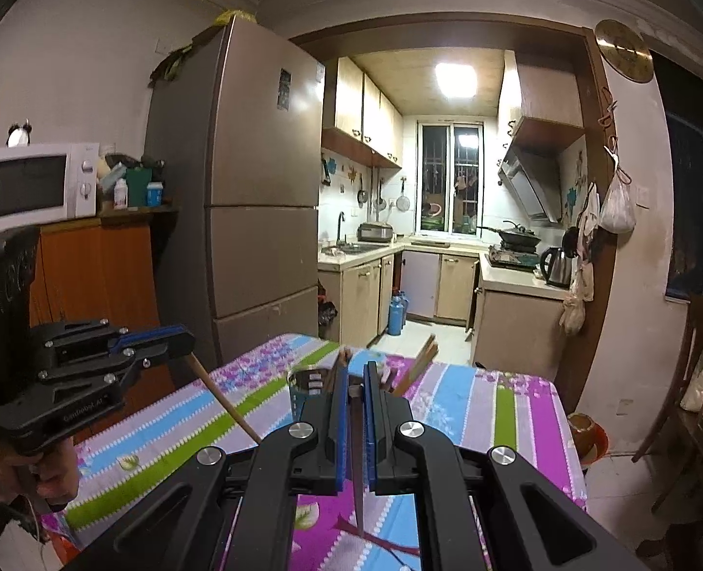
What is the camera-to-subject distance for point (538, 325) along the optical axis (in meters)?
1.319

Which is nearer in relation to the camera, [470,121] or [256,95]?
[256,95]

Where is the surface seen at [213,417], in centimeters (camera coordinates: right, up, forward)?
(-25.3, -24.1, 46.9)

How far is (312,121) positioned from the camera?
110.8cm

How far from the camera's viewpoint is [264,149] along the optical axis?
0.917m

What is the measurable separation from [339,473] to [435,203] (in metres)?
3.545

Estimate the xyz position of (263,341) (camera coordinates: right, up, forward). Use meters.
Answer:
(-0.319, -0.203, 1.042)

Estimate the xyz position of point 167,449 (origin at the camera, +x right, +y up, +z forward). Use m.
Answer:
(-0.298, -0.263, 0.364)

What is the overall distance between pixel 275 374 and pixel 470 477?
0.637m

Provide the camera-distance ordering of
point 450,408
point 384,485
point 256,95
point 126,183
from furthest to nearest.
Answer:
point 256,95 → point 126,183 → point 450,408 → point 384,485

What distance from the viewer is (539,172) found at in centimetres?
164.8

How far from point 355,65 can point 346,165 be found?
1.079 m

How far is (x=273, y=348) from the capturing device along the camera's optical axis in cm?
78.3

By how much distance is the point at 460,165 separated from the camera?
3.105m

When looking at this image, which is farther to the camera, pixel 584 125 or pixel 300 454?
pixel 584 125

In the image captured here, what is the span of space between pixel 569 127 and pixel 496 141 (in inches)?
77.21

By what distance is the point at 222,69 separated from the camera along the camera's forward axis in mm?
685

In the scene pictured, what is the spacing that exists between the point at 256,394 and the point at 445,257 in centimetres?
258.7

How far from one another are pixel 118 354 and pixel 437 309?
9.969 ft

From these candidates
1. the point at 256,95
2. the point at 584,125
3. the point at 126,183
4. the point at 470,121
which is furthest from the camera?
the point at 470,121

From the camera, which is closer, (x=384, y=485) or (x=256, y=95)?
(x=384, y=485)

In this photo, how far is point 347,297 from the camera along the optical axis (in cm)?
183.8

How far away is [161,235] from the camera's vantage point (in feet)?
3.179
